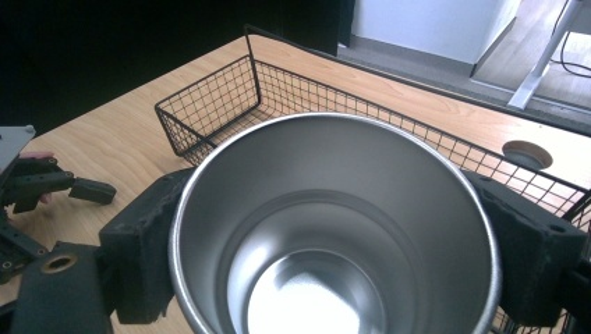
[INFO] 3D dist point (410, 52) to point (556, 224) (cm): 202
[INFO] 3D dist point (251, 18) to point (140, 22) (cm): 50
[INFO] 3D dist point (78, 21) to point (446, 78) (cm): 169
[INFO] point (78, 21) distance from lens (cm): 91
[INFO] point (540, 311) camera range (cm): 7
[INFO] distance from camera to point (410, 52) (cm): 184
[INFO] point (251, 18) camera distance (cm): 135
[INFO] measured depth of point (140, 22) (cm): 103
